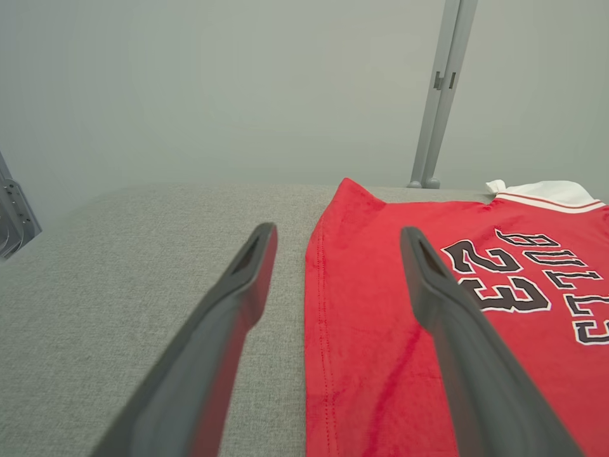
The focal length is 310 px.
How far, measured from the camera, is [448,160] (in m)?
0.729

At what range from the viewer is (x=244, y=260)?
0.089m

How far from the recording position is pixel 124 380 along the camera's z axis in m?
0.208

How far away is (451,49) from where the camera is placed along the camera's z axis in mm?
595

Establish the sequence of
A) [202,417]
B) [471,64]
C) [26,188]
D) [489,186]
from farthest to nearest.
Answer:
[26,188], [471,64], [489,186], [202,417]

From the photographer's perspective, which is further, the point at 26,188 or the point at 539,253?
the point at 26,188

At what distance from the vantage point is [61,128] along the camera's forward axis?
633 millimetres

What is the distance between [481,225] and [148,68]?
633 mm

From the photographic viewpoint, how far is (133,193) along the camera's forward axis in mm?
426

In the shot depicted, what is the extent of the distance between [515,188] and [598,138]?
565 millimetres

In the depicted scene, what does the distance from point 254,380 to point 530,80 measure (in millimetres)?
812

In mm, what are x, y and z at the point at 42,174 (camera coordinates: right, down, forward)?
(-567, -118, 685)

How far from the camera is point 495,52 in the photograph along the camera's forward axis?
60.2 centimetres

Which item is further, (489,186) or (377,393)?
(489,186)

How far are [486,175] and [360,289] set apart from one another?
67.3 cm

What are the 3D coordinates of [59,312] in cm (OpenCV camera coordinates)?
(-19.5, 6.7, 25.5)

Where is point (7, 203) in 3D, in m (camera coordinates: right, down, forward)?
(-0.661, -0.056, 0.704)

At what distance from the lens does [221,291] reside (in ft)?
0.256

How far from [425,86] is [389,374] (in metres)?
0.620

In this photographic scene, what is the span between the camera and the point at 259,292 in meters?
0.085

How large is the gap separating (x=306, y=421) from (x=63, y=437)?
0.461 feet

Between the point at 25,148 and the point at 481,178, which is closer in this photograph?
the point at 25,148

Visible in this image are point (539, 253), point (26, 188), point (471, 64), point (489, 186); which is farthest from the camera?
point (26, 188)
